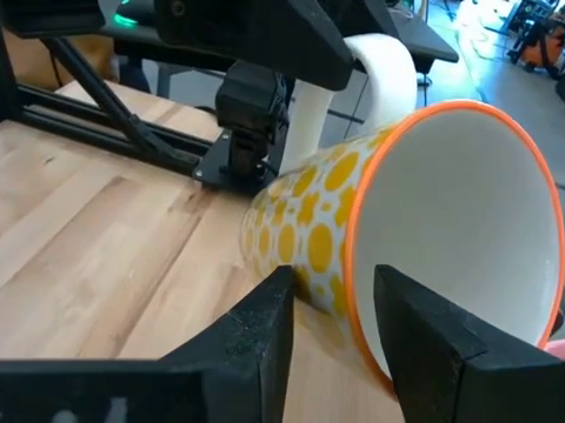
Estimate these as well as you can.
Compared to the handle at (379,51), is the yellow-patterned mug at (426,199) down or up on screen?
down
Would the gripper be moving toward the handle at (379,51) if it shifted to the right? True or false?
True.
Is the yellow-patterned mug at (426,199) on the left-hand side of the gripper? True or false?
False.
